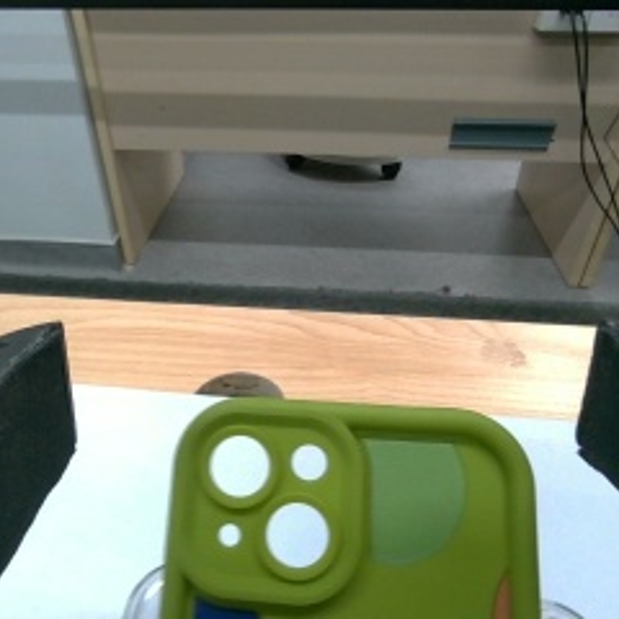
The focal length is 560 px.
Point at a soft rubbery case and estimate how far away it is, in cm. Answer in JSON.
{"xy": [352, 514], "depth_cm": 11.6}
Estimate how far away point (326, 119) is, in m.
1.24
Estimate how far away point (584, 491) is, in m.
0.23
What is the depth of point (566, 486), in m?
0.23
